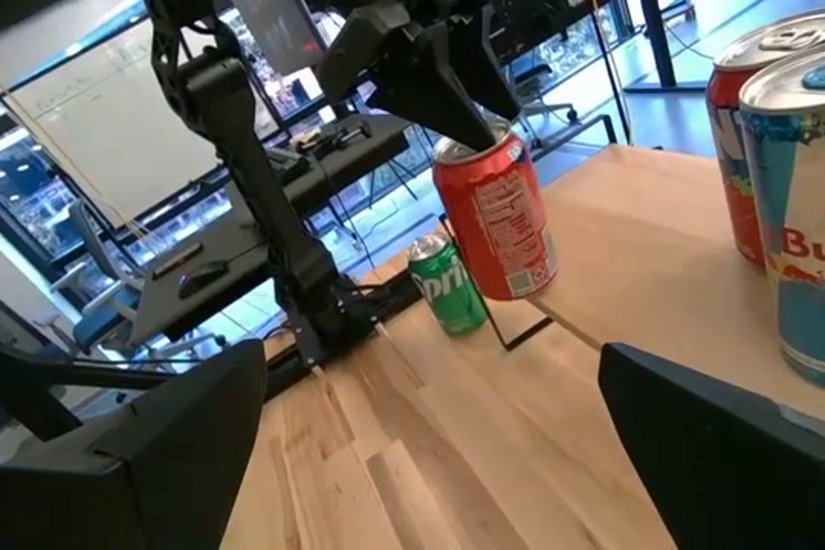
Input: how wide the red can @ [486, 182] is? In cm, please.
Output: 6.1 cm
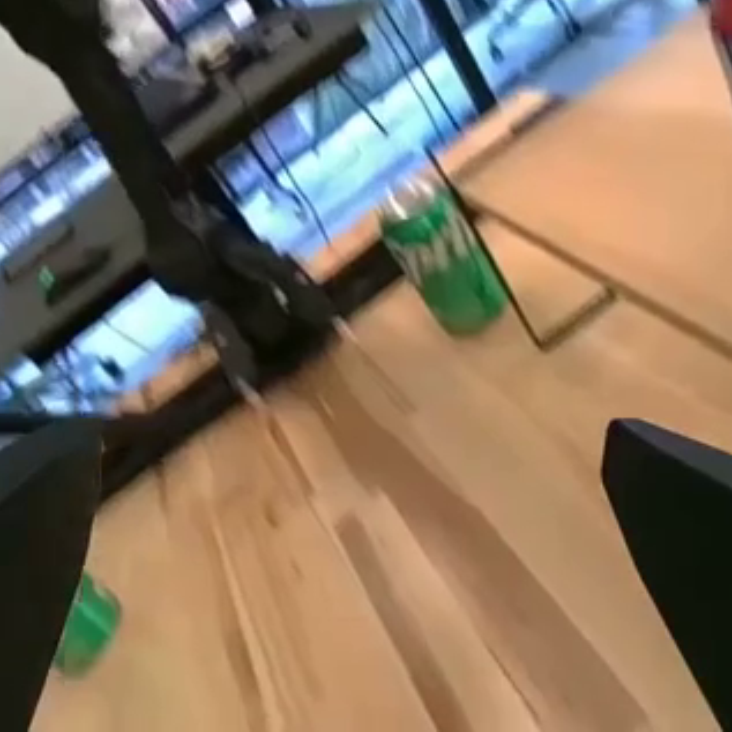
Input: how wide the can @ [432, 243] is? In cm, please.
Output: 6.0 cm
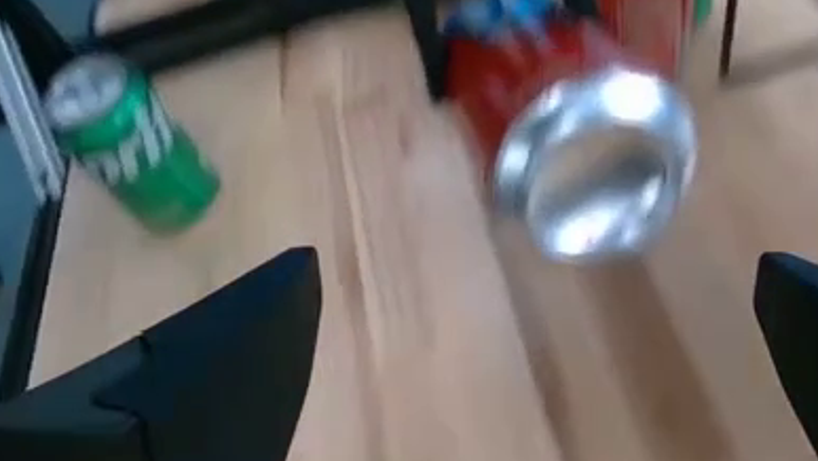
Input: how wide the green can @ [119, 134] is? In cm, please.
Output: 5.9 cm
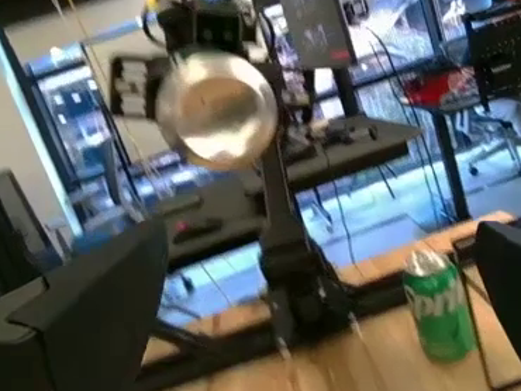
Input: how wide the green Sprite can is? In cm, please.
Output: 6.4 cm
